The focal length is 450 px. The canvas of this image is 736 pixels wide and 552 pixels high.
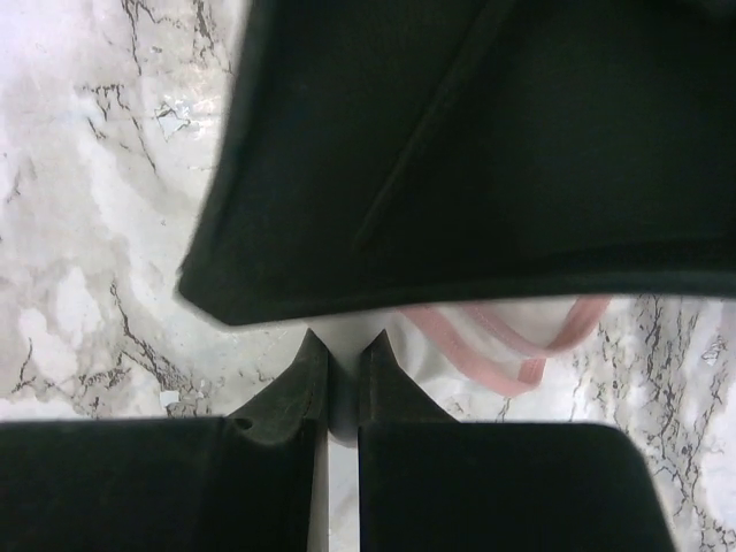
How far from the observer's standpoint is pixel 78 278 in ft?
0.486

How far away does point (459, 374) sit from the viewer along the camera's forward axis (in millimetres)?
164

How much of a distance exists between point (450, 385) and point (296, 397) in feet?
0.292

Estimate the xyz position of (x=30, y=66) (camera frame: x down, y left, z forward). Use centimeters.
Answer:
(-6.3, 10.1, 13.2)

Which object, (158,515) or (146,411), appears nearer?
(158,515)

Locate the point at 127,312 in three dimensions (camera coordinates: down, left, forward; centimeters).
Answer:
(1.1, 8.3, 15.2)

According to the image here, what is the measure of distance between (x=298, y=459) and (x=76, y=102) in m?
0.130

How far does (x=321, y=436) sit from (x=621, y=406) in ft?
0.432

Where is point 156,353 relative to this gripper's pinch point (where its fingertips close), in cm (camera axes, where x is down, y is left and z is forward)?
(0.6, 6.8, 0.7)

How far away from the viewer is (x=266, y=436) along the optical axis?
0.065 m

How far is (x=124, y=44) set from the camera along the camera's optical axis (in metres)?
0.132

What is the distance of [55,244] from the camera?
14.5 centimetres

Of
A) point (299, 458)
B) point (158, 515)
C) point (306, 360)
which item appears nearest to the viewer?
point (158, 515)

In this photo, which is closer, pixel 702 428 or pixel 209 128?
pixel 209 128

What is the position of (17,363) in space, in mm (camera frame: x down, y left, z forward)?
(30, 122, 154)

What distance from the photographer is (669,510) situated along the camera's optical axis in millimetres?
30

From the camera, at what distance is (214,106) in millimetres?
138

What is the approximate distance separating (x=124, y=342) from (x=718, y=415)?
22.5cm

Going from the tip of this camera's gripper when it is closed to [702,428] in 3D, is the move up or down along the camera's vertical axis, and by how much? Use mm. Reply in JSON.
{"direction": "down", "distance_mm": 40}

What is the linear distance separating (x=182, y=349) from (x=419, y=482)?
13.9 cm

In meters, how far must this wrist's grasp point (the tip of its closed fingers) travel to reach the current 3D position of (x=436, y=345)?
0.031

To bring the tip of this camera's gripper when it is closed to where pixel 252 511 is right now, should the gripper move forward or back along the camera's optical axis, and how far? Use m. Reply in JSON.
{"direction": "back", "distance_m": 0.094}

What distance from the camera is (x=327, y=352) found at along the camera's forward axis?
0.121 m

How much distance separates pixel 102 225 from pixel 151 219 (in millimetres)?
16

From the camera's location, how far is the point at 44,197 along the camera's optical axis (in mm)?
141

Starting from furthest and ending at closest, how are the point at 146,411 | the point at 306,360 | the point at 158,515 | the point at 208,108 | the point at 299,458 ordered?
the point at 146,411 → the point at 208,108 → the point at 306,360 → the point at 299,458 → the point at 158,515

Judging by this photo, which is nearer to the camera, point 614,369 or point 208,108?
point 208,108
